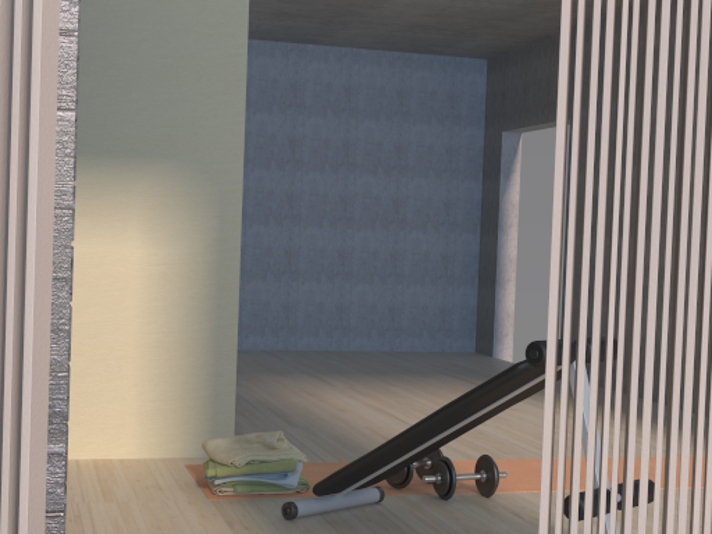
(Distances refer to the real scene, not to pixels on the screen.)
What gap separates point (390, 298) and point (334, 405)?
3.86m

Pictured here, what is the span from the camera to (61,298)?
2.58m

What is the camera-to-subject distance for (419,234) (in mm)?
11489

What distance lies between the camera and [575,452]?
7.69 feet

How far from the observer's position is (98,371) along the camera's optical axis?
18.3 feet

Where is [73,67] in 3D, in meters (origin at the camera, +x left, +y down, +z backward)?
(0.58, -0.41, -2.57)

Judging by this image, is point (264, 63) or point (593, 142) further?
point (264, 63)

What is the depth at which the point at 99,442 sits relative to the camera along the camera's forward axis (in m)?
5.60

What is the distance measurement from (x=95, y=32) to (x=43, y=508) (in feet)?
12.3

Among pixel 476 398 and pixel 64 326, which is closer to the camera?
pixel 64 326

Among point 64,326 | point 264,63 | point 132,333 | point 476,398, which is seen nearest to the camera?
point 64,326

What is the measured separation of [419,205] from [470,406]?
24.6 feet

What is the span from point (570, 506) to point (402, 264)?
29.9 ft

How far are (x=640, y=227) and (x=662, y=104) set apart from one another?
0.79 feet

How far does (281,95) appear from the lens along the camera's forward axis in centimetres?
1110

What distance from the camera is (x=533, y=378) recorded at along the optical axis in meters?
4.01

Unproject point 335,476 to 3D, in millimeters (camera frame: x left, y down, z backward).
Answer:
(72, 754, -4432)

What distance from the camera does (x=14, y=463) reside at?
2088 millimetres

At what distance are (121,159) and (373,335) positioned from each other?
19.9 feet

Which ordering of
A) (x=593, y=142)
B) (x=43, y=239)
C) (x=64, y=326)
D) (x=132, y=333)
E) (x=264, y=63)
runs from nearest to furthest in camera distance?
(x=43, y=239) → (x=593, y=142) → (x=64, y=326) → (x=132, y=333) → (x=264, y=63)

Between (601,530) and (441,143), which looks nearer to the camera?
(601,530)

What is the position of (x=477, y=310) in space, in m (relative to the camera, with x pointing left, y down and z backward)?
(-1.15, 0.42, -11.65)

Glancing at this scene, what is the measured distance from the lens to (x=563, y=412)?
2.33 meters
